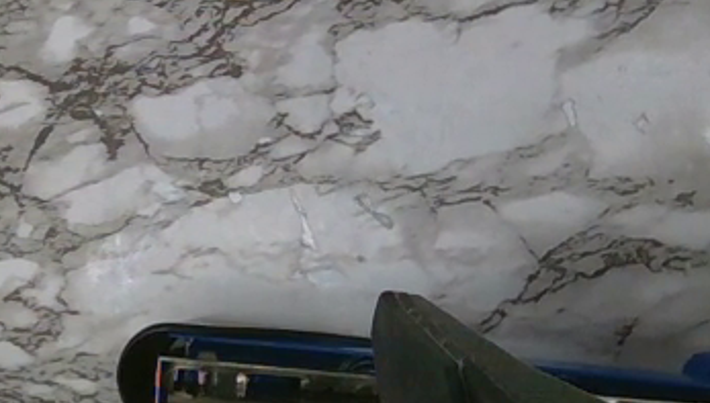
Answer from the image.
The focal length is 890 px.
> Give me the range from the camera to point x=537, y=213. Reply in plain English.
About 0.239 m.
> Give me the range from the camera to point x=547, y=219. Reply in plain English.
About 0.239 m.
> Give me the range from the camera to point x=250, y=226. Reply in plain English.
About 0.244 m.
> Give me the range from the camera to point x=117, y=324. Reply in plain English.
About 0.245 m.
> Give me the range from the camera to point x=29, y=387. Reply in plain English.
About 0.246 m.
